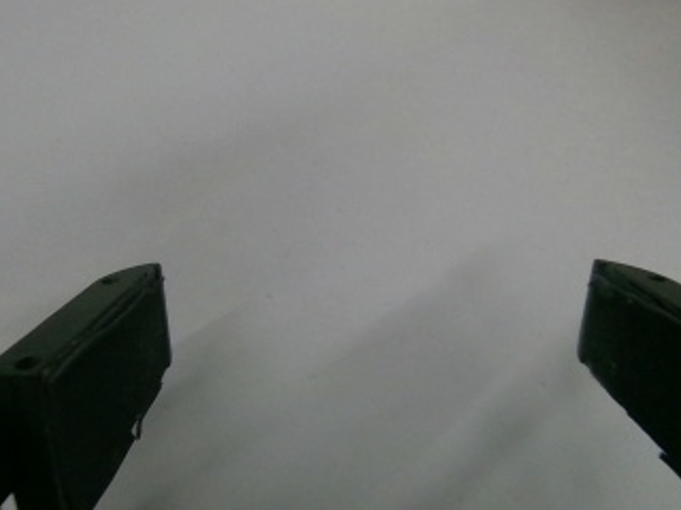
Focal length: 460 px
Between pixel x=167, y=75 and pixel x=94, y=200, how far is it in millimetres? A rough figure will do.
54 mm
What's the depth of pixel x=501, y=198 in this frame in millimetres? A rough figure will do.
144 mm
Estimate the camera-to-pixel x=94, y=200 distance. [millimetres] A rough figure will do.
130 mm
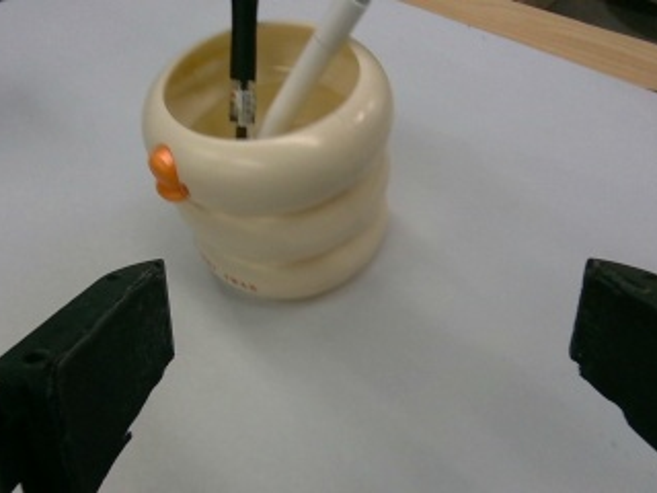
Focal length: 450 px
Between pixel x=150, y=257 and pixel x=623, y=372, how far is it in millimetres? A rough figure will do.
229 mm
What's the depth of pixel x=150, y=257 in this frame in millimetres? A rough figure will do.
250 mm
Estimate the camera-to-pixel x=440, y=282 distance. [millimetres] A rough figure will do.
228 mm
